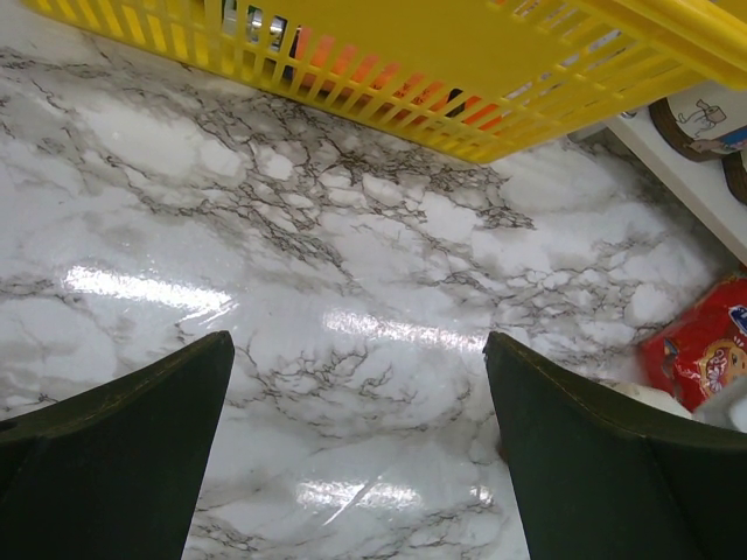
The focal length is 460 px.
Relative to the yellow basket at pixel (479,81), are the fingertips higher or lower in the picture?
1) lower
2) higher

1

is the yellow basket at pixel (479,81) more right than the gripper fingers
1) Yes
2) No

1

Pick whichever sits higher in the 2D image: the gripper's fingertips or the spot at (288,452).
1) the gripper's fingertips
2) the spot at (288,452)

1

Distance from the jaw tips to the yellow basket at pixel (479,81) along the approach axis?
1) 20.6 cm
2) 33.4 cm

1

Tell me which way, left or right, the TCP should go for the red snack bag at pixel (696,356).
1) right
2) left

1

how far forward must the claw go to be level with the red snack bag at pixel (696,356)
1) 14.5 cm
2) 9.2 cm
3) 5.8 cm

1

